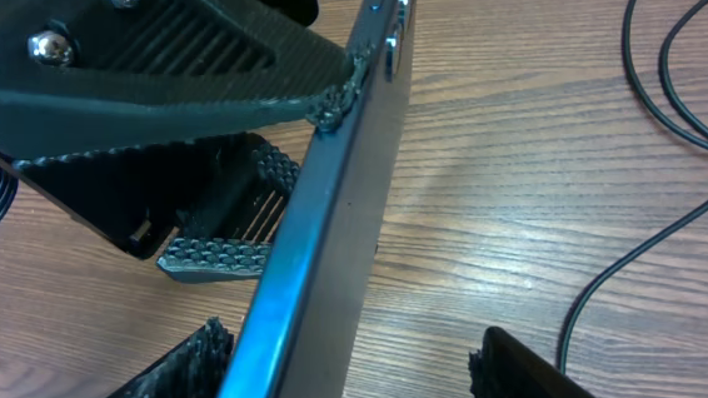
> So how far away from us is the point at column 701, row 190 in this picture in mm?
It's about 258 mm away.
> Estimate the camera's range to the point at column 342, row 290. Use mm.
The camera is 87 mm from the point at column 342, row 290.
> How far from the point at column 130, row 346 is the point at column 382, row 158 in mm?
Straight line: 332 mm.
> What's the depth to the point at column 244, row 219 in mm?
Somewhere near 162 mm.
